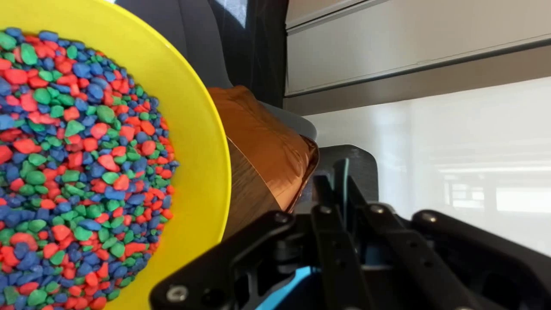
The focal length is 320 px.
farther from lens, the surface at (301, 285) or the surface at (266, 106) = surface at (266, 106)
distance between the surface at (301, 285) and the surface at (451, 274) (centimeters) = 4.0
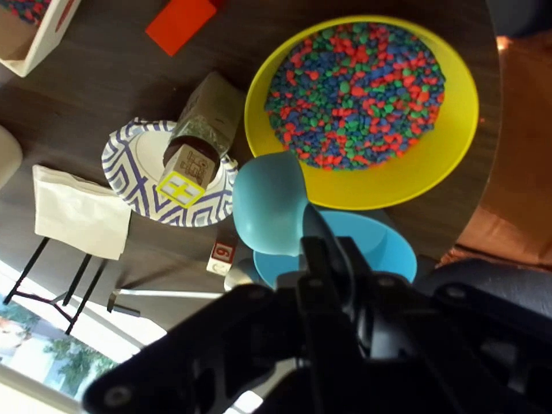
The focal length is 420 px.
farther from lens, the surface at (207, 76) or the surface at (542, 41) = surface at (542, 41)
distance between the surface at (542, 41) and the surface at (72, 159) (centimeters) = 82.5
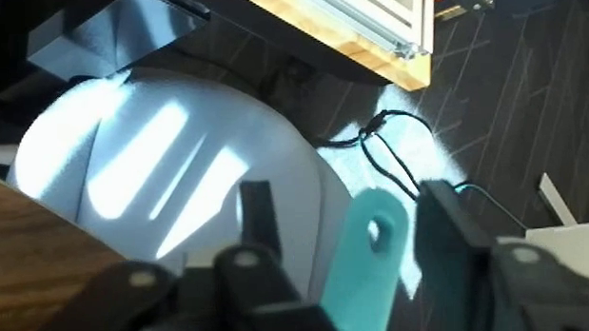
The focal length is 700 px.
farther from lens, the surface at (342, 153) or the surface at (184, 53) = surface at (342, 153)
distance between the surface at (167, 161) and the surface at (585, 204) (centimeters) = 215.3
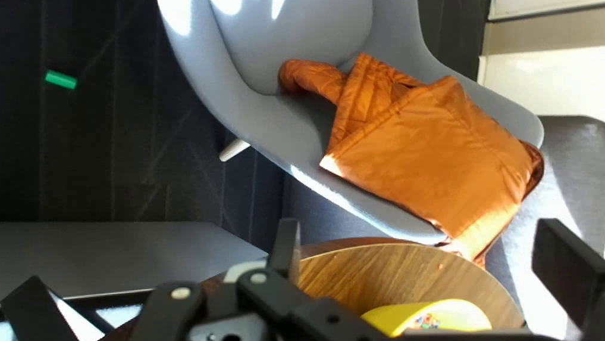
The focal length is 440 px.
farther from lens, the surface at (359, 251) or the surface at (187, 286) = surface at (359, 251)
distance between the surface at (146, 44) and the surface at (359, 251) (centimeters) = 105.3
